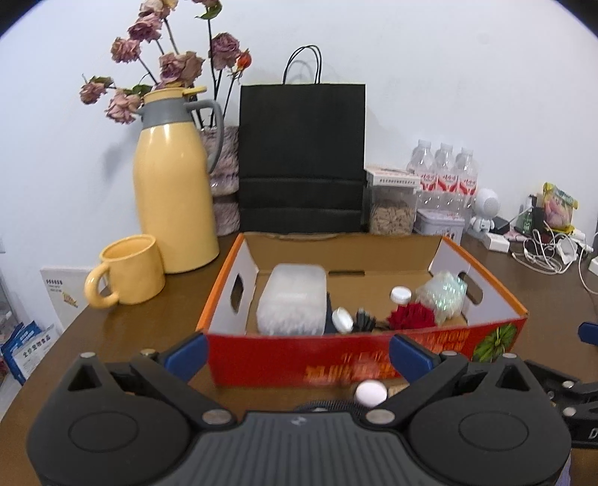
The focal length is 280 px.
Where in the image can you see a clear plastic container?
(289,299)

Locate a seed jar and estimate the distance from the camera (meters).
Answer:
(392, 209), 0.551 meters

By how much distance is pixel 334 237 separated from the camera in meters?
0.42

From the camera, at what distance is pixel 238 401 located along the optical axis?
0.23 metres

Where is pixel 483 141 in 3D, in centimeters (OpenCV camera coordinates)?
(49.3, -34.5, 56.5)

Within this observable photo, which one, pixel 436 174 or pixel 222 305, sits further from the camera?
pixel 436 174

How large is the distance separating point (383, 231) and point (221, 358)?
459 millimetres

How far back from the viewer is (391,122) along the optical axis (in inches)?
22.51

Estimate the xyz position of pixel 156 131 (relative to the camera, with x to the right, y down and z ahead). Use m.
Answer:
(-0.227, -0.220, 0.360)

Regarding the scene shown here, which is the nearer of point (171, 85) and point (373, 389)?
point (373, 389)

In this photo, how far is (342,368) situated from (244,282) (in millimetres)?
184

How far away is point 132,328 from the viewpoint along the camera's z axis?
0.32 meters

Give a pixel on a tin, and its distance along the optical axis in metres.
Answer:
[439,224], 0.542 metres

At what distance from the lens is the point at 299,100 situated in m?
0.47

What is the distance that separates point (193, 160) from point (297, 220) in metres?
0.25

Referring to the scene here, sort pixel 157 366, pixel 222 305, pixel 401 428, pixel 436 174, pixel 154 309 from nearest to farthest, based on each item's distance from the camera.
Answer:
pixel 401 428, pixel 157 366, pixel 222 305, pixel 154 309, pixel 436 174

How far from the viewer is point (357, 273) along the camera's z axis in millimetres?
443

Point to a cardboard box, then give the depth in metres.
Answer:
[486,336], 0.223 metres

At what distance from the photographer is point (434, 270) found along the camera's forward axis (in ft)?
1.42

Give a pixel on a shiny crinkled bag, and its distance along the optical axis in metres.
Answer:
[443, 295], 0.302 metres

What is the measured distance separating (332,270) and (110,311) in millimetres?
357

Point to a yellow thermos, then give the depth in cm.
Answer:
(173, 202), 40.0 cm

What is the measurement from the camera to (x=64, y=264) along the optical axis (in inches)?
30.97
